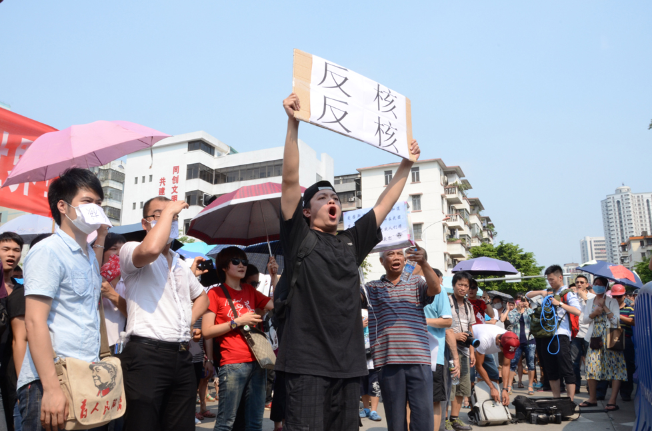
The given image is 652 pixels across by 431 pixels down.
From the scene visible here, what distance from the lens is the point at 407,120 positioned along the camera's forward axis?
384 cm

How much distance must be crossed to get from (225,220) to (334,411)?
3130 mm

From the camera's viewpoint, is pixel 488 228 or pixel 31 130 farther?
pixel 488 228

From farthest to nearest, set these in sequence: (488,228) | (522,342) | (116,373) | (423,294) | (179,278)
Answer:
(488,228)
(522,342)
(423,294)
(179,278)
(116,373)

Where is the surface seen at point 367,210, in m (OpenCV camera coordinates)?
(0.34, -0.04, 4.16)

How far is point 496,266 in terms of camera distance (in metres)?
12.2

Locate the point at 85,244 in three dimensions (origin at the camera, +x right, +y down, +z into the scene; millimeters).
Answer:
(-1362, 166, 2913)

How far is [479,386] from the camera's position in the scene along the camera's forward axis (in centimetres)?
722

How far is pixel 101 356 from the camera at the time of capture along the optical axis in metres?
2.96

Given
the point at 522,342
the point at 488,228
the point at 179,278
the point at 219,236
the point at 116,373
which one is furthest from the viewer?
the point at 488,228

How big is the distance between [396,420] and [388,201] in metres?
1.86

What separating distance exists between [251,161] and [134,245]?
44.3m

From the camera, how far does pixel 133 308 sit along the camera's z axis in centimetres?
319

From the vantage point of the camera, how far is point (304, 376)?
264 centimetres

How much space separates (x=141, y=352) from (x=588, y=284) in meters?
9.94

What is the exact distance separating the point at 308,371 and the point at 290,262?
596 mm

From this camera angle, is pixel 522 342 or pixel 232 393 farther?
pixel 522 342

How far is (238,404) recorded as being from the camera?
4030 mm

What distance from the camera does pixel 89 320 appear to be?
2733mm

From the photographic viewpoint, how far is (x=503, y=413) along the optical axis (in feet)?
22.9

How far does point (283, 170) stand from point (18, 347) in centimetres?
179

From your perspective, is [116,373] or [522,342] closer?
[116,373]

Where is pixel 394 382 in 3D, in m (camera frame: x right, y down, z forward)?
(0.56, 1.36, 4.18)
